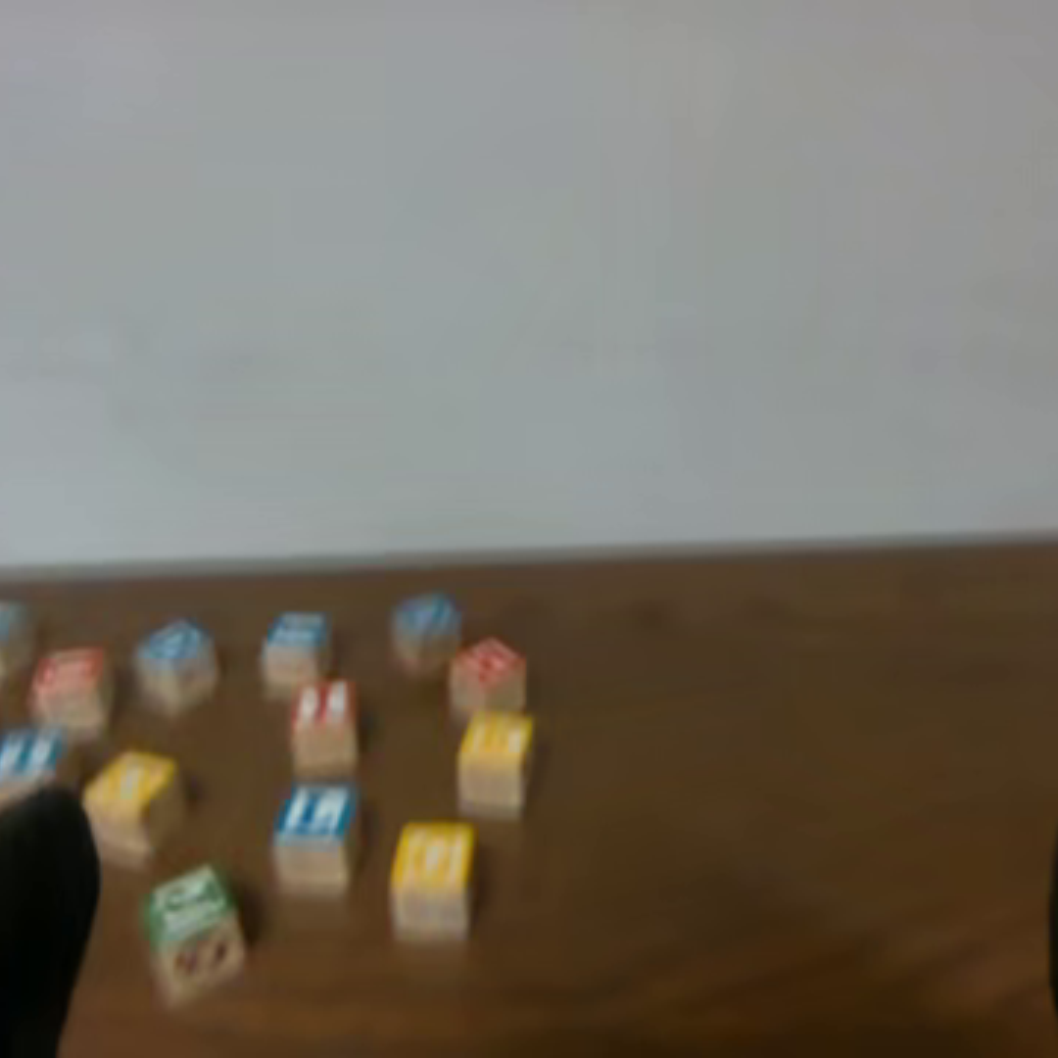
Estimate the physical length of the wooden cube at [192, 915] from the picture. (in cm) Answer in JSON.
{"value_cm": 4.3}
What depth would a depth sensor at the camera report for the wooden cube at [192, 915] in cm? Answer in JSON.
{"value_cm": 36.6}
